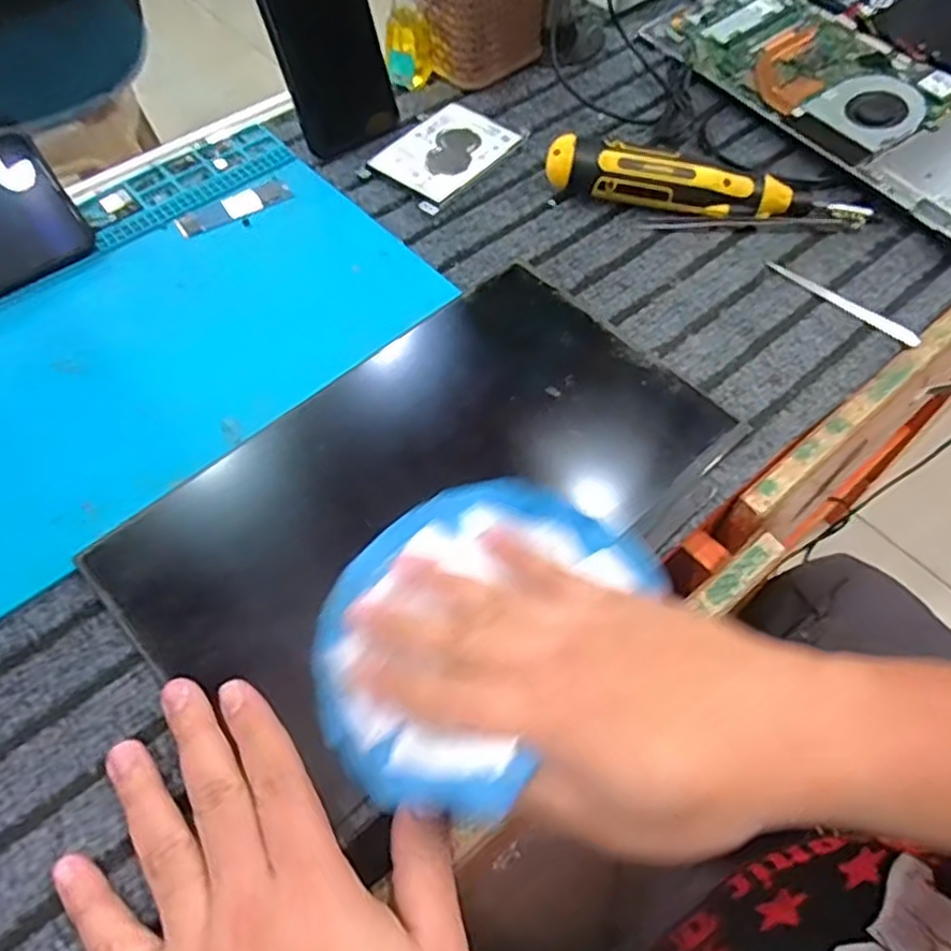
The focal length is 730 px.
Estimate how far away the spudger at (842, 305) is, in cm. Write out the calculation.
Edges: (768, 261), (919, 344)
True size ≈ 10.8 cm
Size in the image = √((919 − 768)² + (344 − 261)²) = 172 px
Depth = focal length × true size / size in the image = 730 × 10.8 / 172 = 45.8 cm
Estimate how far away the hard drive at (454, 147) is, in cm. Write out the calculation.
Edges: (366, 166), (522, 138)
True size ≈ 11.3 cm
Size in the image = √((522 − 366)² + (166 − 138)²) = 158 px
Depth = focal length × true size / size in the image = 730 × 11.3 / 158 = 52.2 cm
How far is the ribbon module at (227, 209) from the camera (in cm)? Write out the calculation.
Edges: (179, 231), (287, 187)
True size ≈ 7.9 cm
Size in the image = √((287 − 179)² + (231 − 187)²) = 117 px
Depth = focal length × true size / size in the image = 730 × 7.9 / 117 = 49.3 cm
